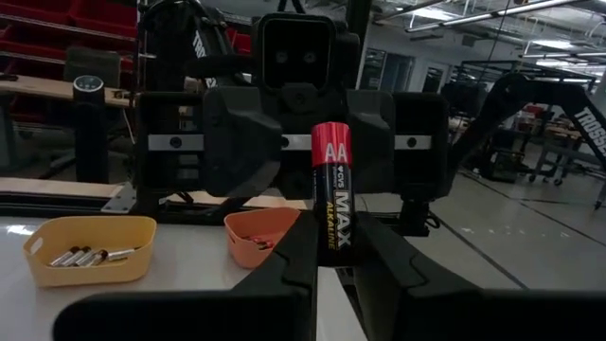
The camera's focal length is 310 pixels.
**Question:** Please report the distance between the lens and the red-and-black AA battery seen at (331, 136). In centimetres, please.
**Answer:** 11.3

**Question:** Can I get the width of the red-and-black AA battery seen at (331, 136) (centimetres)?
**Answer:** 1.3

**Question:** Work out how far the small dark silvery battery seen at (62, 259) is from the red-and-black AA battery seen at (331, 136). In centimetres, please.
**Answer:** 52.1

